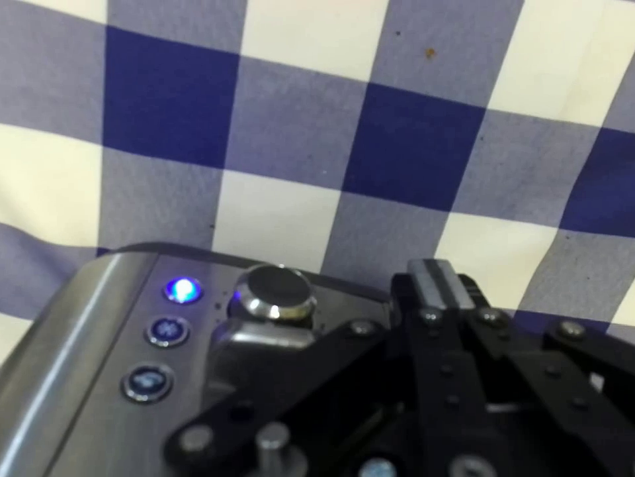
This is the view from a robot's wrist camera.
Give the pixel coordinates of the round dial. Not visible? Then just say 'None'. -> (280, 291)
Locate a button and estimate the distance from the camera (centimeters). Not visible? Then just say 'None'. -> (182, 291), 14.5 centimeters
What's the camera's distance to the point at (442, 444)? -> 7.6 centimeters
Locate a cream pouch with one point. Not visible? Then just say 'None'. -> None
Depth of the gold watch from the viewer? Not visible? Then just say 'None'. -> None
